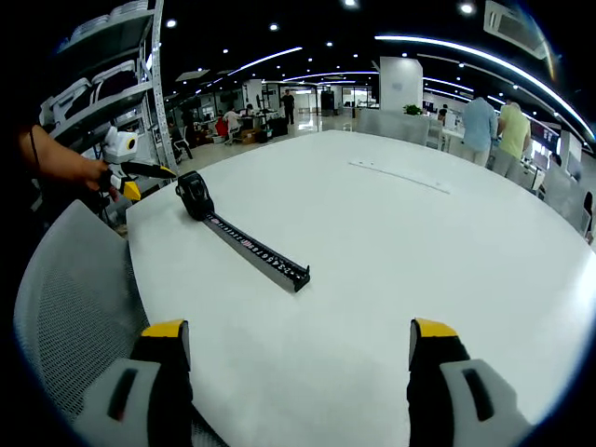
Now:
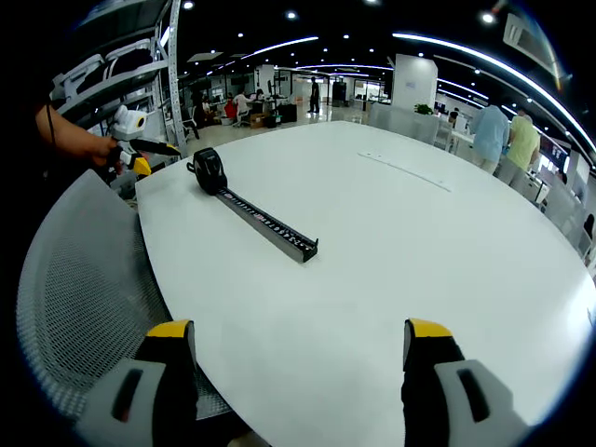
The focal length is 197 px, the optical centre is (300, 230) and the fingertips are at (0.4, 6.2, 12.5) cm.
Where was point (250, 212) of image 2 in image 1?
[238, 239]
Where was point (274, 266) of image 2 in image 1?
[265, 298]
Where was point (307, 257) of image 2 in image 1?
[298, 286]
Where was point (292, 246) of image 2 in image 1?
[282, 275]
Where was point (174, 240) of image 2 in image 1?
[162, 272]
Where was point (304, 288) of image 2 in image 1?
[297, 320]
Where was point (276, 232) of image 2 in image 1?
[264, 260]
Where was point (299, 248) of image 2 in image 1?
[289, 277]
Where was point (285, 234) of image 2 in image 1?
[274, 261]
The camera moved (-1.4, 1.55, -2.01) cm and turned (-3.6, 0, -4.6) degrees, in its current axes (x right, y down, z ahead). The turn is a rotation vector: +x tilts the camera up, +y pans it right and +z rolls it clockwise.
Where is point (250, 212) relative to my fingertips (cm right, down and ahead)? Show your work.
In image 1: (238, 239)
Lens distortion: too large to triangulate
Estimated depth ≈ 29.5 cm
Right of the camera = (x − centre x) × depth ÷ focal length = (250 − 300) × 29.5 ÷ 197 = -7.5 cm
Down from the camera = (y − centre y) × depth ÷ focal length = (212 − 230) × 29.5 ÷ 197 = -2.7 cm
Offset = (right, down, depth) − fingertips = (-7.5, -2.7, 29.5) − (0.4, 6.2, 12.5) = (-7.9, -8.9, 17.0) cm
Between the fingers? no
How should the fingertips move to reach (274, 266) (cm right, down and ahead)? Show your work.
In image 1: (265, 298)
Lens distortion: too large to triangulate
Estimated depth ≈ 23.3 cm
Right of the camera = (x − centre x) × depth ÷ focal length = (274 − 300) × 23.3 ÷ 197 = -3.1 cm
Down from the camera = (y − centre y) × depth ÷ focal length = (266 − 230) × 23.3 ÷ 197 = 4.3 cm
Offset = (right, down, depth) − fingertips = (-3.1, 4.3, 23.3) − (0.4, 6.2, 12.5) = (-3.5, -1.9, 10.8) cm
Between the fingers? no
